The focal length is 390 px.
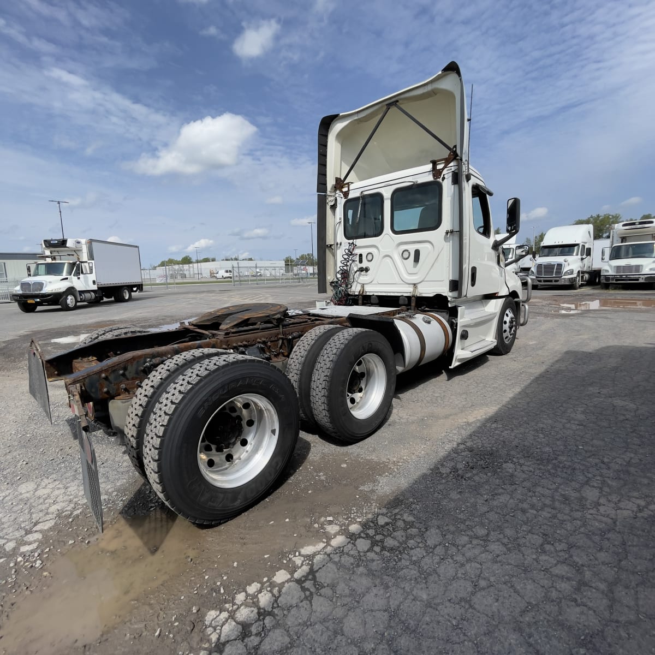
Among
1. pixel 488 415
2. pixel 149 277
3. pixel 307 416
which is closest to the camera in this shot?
pixel 307 416

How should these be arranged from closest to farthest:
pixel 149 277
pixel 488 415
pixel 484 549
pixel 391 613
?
pixel 391 613, pixel 484 549, pixel 488 415, pixel 149 277

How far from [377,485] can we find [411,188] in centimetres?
422

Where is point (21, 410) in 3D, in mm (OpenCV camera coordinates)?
(-3726, 1007, 4789)

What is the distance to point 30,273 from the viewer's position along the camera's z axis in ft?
63.9

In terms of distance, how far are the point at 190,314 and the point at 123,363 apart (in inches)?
458

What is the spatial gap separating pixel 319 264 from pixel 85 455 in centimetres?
509

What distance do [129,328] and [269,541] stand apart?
2849 mm

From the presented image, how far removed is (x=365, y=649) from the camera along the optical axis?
1752 mm

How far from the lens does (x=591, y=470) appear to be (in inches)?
123

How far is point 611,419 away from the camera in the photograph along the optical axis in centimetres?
407

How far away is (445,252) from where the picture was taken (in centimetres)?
543

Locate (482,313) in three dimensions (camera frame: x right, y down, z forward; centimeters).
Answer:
(245, -23, 621)

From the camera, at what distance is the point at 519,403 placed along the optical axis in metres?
4.64

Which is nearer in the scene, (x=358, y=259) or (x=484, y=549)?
(x=484, y=549)

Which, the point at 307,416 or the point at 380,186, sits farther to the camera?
the point at 380,186

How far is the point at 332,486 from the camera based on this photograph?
3057 millimetres

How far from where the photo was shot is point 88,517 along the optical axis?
2752mm

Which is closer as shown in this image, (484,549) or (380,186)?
(484,549)

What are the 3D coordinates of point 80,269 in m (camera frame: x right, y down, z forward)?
(-12.34, -2.90, 19.64)

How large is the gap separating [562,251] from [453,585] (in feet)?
82.9

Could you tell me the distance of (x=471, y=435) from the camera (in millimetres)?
3830

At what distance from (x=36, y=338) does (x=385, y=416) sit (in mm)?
10012
